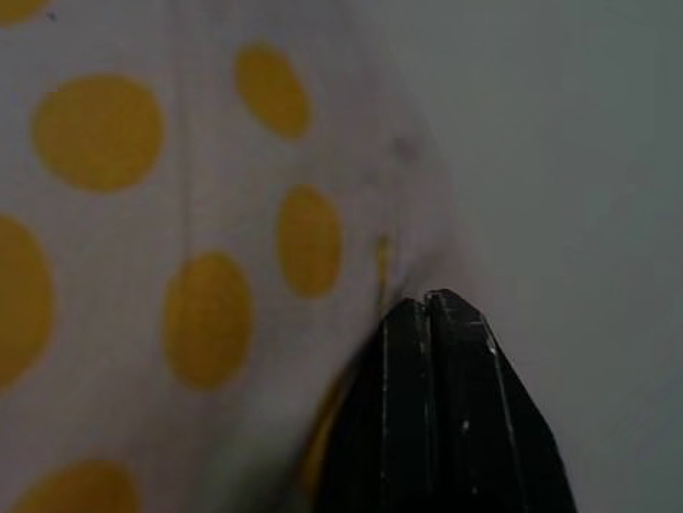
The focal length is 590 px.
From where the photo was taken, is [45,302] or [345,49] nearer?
[45,302]

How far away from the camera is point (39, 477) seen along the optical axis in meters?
0.07

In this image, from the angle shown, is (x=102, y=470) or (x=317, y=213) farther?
(x=317, y=213)

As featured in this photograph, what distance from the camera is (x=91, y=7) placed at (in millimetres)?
83

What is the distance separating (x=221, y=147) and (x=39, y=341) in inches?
1.35

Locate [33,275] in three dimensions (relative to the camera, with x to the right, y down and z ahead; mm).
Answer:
(-36, 2, 70)

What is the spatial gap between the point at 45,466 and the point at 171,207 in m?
0.03

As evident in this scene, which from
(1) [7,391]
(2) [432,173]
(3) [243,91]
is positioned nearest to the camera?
(1) [7,391]

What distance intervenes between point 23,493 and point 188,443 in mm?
18

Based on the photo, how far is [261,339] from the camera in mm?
79

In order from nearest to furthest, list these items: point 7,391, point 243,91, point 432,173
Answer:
1. point 7,391
2. point 243,91
3. point 432,173

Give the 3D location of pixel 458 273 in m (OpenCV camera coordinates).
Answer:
(0.022, 0.003, 0.110)

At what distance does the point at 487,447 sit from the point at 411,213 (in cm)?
5.0

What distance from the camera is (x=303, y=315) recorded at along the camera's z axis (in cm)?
8.5

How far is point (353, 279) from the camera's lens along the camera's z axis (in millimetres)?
92

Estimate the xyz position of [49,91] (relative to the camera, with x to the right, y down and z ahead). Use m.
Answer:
(-0.038, -0.021, 0.076)

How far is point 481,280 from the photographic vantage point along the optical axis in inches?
4.51

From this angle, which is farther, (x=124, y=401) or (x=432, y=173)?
(x=432, y=173)

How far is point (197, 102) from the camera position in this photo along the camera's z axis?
84 millimetres

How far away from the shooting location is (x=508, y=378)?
0.07 meters

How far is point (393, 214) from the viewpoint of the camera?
0.10 meters

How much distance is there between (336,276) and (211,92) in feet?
0.11
